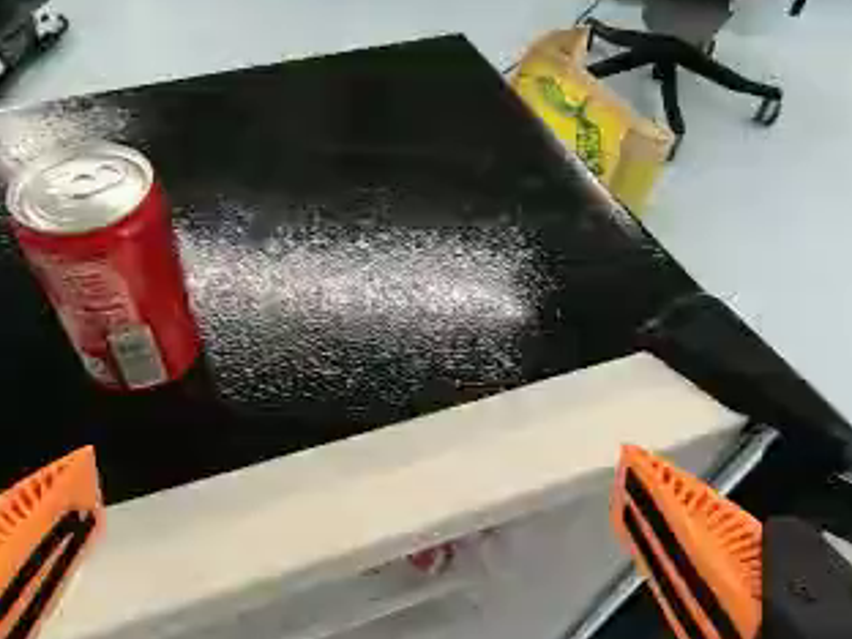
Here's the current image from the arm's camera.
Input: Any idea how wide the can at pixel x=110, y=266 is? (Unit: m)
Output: 0.055 m wide.
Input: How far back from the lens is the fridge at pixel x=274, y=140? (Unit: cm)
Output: I'd estimate 44.5 cm.
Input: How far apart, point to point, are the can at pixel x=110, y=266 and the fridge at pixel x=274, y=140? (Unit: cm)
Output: It's about 22.5 cm.
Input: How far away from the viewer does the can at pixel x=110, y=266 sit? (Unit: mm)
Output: The depth is 247 mm.
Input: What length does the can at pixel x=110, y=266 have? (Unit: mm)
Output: It's 108 mm long.
